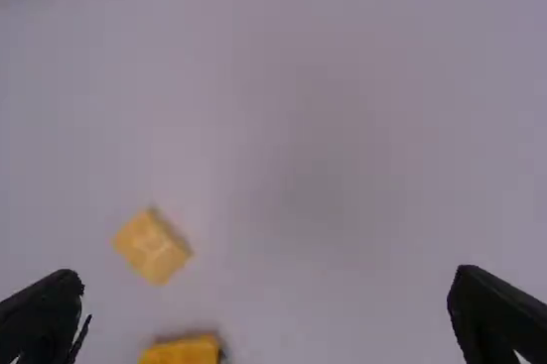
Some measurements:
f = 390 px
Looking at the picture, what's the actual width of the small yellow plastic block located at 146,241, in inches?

Something like 1.4 inches.

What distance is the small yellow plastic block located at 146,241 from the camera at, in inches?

Maybe 10.9 inches.

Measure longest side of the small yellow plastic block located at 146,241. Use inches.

I'd put the small yellow plastic block located at 146,241 at 1.9 inches.

